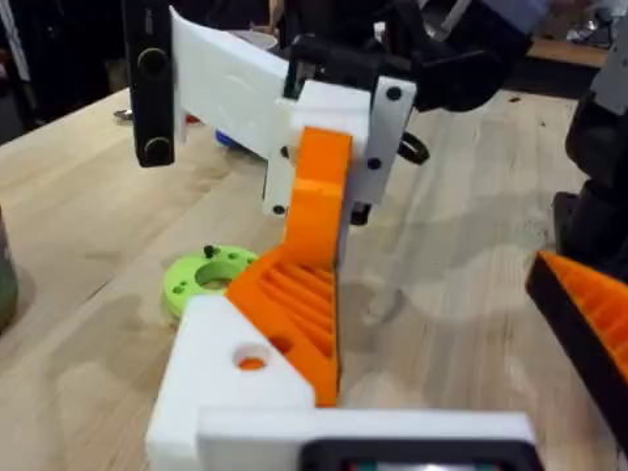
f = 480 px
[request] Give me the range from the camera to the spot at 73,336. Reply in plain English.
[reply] 36.9 cm, roughly.
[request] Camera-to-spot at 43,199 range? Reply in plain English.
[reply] It's about 53.2 cm away.
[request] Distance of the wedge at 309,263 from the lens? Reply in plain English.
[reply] The wedge at 309,263 sits about 18.6 cm away.
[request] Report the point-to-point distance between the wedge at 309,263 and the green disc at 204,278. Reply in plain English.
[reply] ~24.8 cm
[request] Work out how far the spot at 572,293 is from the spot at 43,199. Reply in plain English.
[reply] Straight line: 53.3 cm.
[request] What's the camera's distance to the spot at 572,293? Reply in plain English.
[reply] The spot at 572,293 sits about 19.7 cm away.
